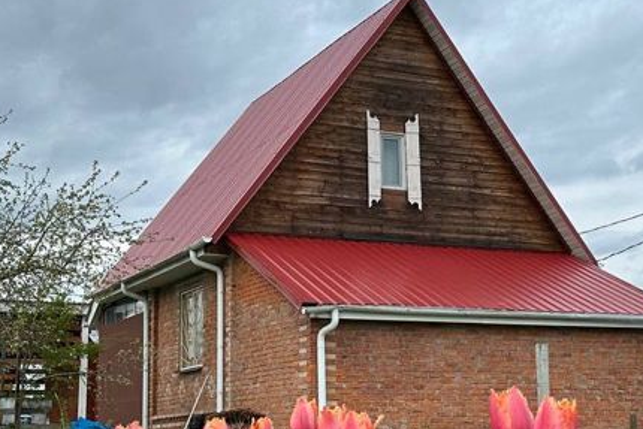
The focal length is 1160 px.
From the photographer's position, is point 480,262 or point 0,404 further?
point 0,404

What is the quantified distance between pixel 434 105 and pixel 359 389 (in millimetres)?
5752

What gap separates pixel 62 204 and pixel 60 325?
6.90ft

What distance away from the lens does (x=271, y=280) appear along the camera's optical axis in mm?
15876

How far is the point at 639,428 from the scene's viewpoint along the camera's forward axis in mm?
17519

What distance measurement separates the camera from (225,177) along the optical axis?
21.0 m

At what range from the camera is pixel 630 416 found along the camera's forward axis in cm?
1752

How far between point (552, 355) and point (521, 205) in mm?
3580

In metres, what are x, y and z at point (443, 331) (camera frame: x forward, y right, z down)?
(16.15, 1.71, 1.64)

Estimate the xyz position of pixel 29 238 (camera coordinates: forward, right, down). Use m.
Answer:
(18.08, -4.51, 0.38)

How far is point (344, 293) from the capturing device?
50.9ft

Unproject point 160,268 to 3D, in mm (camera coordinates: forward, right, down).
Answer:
(19403, -2675, 904)

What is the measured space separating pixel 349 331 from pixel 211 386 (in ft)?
11.2

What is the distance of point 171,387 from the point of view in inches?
790

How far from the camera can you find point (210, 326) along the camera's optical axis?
60.6 ft

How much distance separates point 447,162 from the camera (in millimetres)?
19242

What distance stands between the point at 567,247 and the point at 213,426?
17839 mm

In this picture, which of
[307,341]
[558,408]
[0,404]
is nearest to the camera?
[558,408]

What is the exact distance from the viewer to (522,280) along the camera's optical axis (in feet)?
58.6

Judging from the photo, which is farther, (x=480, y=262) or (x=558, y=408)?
(x=480, y=262)

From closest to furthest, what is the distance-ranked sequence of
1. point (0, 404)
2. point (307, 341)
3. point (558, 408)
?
1. point (558, 408)
2. point (307, 341)
3. point (0, 404)

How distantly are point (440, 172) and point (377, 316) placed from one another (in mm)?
4451
